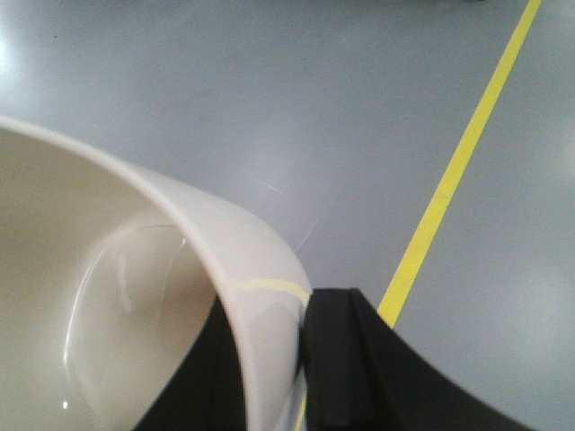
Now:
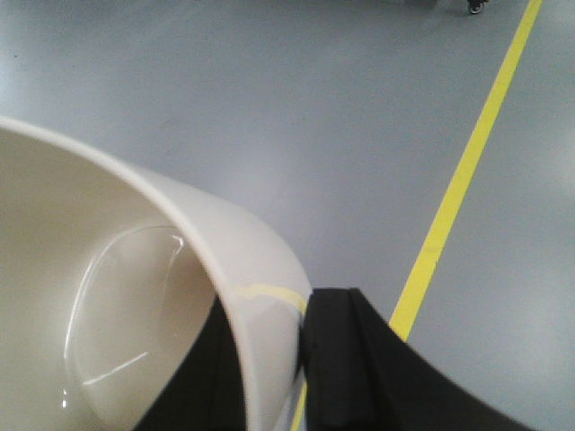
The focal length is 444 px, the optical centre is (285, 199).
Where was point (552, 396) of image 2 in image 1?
[553, 319]
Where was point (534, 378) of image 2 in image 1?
[536, 304]
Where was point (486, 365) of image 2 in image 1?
[493, 293]
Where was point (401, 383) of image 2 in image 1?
on the gripper
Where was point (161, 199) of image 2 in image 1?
on the gripper
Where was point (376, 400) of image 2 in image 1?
on the gripper
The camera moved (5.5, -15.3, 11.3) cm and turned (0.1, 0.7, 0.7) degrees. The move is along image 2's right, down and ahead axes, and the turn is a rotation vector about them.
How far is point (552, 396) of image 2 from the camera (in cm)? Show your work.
In image 1: (553, 319)
Lens distortion: small
With the camera's turn undone = (553, 319) rotated by (-0.1, -0.7, -0.7) degrees = (547, 316)
Shift in y = 316 - 396 = -80 px
Pixels from centre = 316 - 199 = 117 px
Depth = (focal length * move down - pixels from centre * move ahead) / shift = (444 * (-15.3) - 117 * 11.3) / (-80) = (-6793.2 - 1322.1) / (-80) = -8115.3 / (-80) = 101.4 cm
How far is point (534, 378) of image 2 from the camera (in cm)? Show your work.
In image 1: (536, 304)
Lens distortion: small
With the camera's turn undone = (536, 304) rotated by (-0.1, -0.7, -0.7) degrees = (530, 301)
Shift in y = 301 - 378 = -77 px
Pixels from centre = 301 - 199 = 102 px
Depth = (focal length * move down - pixels from centre * move ahead) / shift = (444 * (-15.3) - 102 * 11.3) / (-77) = (-6793.2 - 1152.6) / (-77) = -7945.8 / (-77) = 103.2 cm
